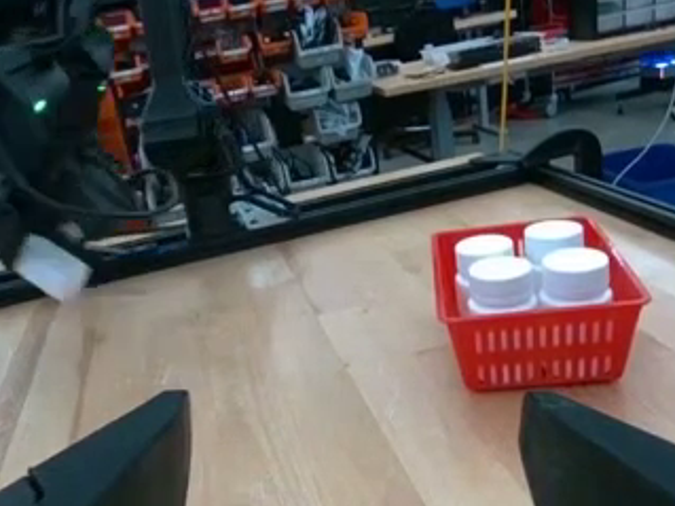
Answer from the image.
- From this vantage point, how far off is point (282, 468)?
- 14.7 inches.
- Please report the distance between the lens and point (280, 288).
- 24.6 inches.
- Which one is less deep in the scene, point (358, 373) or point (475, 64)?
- Point (358, 373).
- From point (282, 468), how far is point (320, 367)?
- 4.4 inches.
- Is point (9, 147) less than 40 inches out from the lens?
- Yep.
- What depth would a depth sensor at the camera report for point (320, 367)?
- 18.7 inches.
